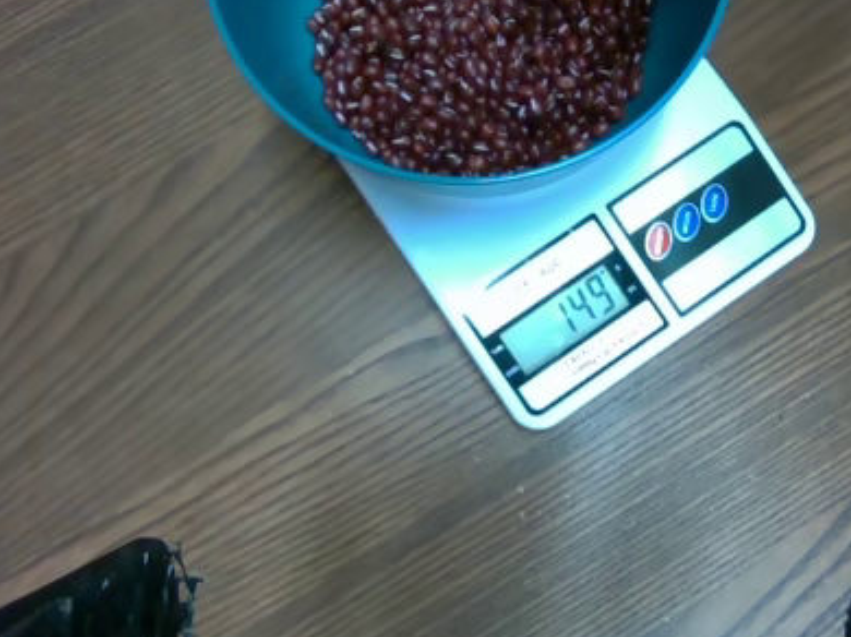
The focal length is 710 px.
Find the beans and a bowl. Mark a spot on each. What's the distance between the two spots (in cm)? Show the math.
Beans: pixel (478, 46), depth: about 26.3 cm
Bowl: pixel (252, 46), depth: about 22.6 cm
Gap in the image plane: about 7.2 cm
Depth gap = 26.3 - 22.6 = 3.7 cm
Distance = sqrt(gap in the image plane^2 + depth gap^2) = sqrt(7.2^2 + 3.7^2) = 8.1 cm
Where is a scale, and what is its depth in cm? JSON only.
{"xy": [448, 232], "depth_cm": 28.9}
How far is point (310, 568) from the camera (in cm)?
29.2
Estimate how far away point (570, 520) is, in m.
0.296
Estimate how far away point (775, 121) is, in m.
0.319
